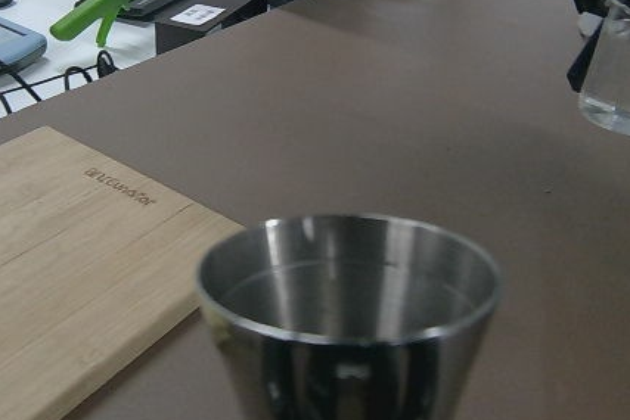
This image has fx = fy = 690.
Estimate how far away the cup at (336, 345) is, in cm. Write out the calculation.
True span ~ 6.2 cm
Edges: (216, 345), (478, 345)
Apparent span = 478 - 216 = 262 px
Depth = focal length * true span / apparent span = 690 * 6.2 / 262 = 16.3 cm
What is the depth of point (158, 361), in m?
0.393
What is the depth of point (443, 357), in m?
0.153
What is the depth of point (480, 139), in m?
0.647
